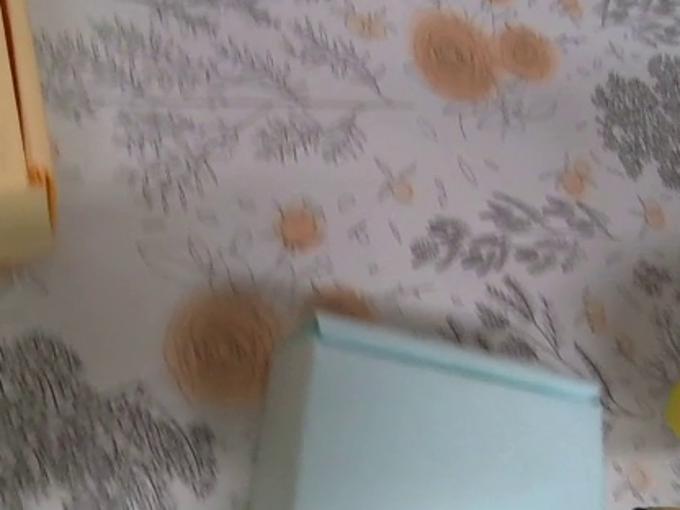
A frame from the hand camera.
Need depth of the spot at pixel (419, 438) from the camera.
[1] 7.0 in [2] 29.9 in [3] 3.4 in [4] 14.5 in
1
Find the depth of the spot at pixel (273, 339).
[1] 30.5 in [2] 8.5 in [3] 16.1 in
2
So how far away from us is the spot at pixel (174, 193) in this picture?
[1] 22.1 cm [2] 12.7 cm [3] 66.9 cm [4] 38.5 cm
1
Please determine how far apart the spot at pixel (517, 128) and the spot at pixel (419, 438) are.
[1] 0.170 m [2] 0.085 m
1
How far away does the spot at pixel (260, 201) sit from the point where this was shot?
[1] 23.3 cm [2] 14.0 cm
1
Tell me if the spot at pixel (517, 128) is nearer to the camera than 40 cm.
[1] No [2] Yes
2
